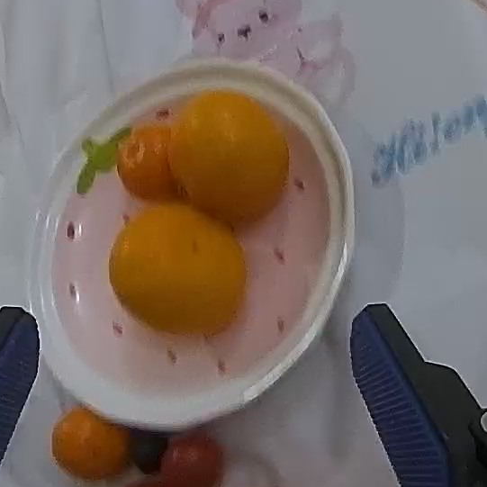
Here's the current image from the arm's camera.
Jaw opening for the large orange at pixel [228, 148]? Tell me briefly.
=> The large orange at pixel [228, 148] has a width of 6.0 cm.
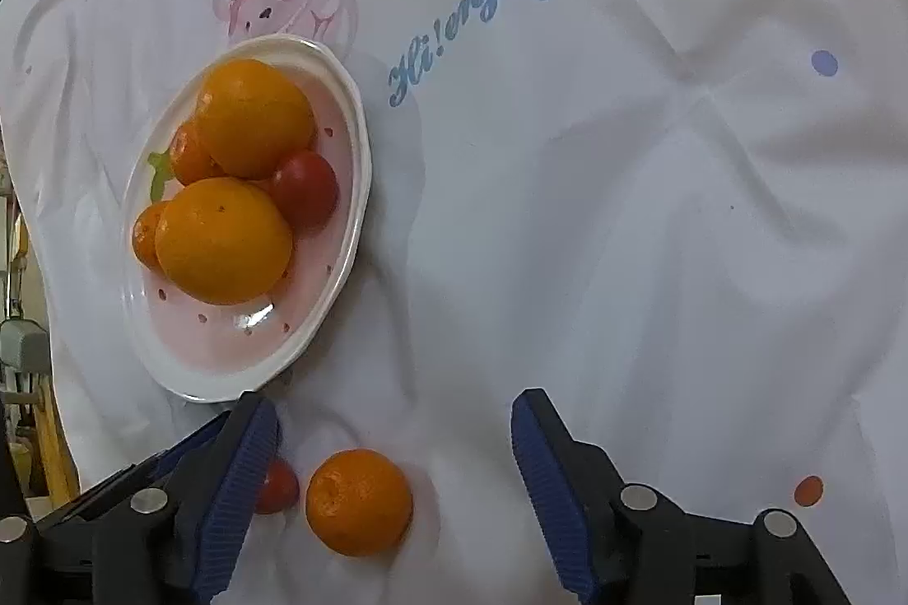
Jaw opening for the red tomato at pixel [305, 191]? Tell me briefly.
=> The red tomato at pixel [305, 191] has a width of 3.0 cm.
